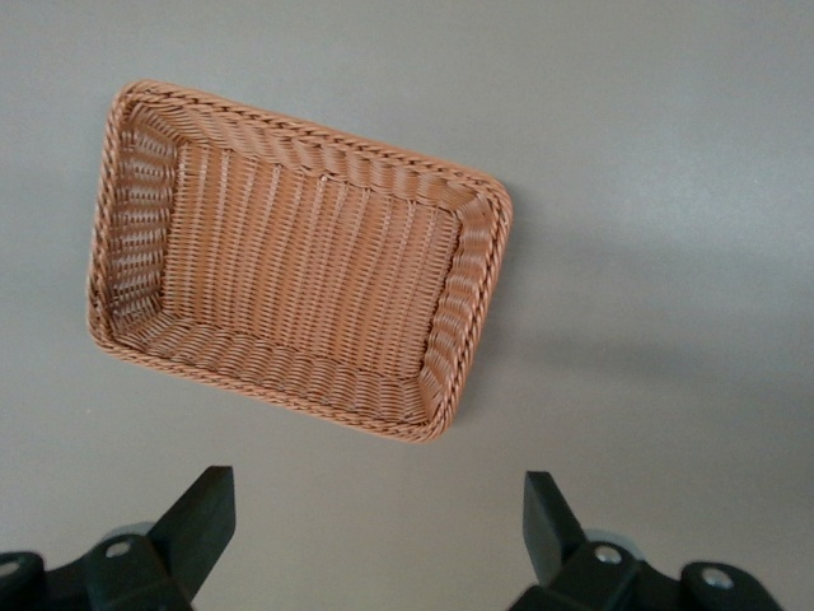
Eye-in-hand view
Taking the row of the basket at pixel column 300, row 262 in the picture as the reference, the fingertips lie below it.
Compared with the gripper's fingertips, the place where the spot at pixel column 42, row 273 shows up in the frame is higher.
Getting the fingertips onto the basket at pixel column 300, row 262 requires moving 98 mm to the left, 81 mm up and 324 mm forward.
